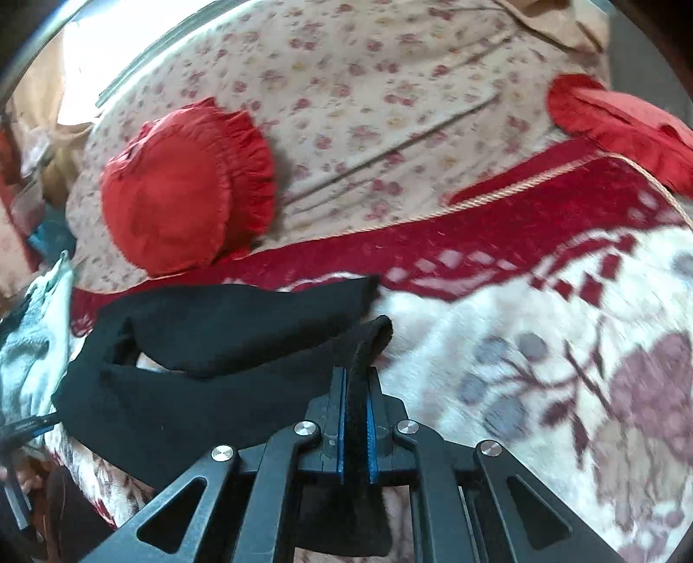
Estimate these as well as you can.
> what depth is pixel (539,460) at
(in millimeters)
106 mm.
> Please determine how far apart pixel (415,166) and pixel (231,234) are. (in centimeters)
roughly 31.3 cm
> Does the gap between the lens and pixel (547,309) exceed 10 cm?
Yes.
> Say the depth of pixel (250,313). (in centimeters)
It's 23.7 cm away.
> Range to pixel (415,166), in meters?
Looks like 0.364 m.
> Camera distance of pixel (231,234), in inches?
Approximately 15.7 in.
